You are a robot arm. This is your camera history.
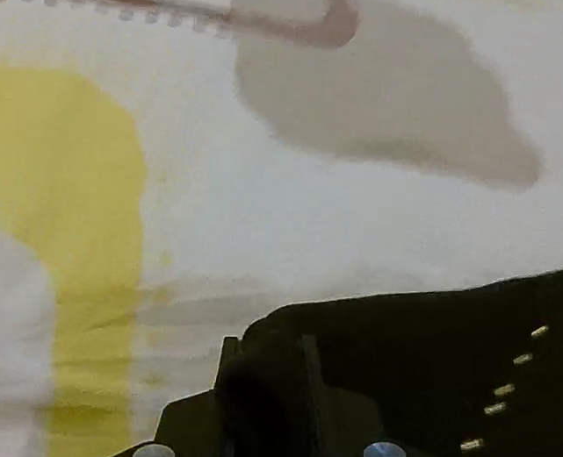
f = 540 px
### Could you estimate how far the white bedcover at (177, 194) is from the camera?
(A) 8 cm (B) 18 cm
(B) 18 cm

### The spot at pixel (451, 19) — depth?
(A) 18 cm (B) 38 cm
(B) 38 cm

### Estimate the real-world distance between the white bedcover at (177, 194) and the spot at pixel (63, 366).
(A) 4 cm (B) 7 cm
(B) 7 cm

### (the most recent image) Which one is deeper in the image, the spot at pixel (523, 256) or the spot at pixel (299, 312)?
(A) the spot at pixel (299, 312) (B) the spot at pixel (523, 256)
(B) the spot at pixel (523, 256)

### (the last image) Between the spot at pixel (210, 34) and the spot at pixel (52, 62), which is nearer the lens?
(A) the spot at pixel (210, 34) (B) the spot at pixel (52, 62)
(B) the spot at pixel (52, 62)

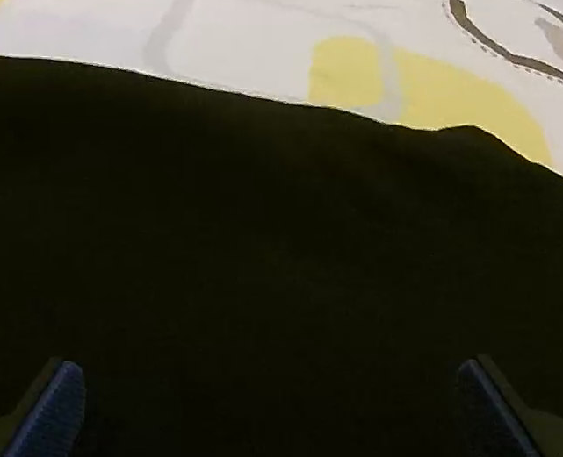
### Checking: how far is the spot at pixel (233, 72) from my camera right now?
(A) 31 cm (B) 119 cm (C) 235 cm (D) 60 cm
(A) 31 cm

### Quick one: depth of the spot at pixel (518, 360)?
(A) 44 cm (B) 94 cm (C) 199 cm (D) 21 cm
(D) 21 cm

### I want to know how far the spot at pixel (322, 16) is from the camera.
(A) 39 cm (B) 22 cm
(A) 39 cm

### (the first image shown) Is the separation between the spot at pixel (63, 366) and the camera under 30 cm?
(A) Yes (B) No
(A) Yes

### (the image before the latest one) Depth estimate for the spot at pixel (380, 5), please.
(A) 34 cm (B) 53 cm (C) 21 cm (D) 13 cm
(A) 34 cm

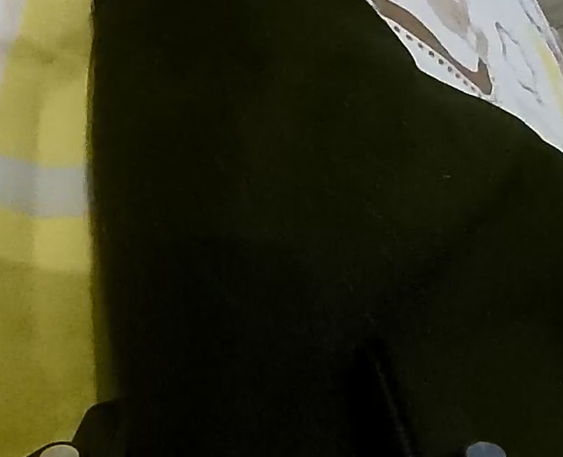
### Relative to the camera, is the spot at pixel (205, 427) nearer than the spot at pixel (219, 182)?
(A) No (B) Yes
(B) Yes

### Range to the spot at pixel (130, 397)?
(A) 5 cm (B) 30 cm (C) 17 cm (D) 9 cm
(D) 9 cm

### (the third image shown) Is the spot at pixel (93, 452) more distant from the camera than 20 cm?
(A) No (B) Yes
(A) No

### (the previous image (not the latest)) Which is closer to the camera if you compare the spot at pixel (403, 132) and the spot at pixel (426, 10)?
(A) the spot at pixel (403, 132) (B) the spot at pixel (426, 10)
(A) the spot at pixel (403, 132)

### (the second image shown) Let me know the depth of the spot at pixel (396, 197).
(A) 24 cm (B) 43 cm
(A) 24 cm

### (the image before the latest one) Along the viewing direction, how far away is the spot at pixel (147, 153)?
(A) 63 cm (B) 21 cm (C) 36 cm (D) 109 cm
(B) 21 cm

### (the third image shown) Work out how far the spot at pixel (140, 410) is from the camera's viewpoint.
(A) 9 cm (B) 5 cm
(A) 9 cm

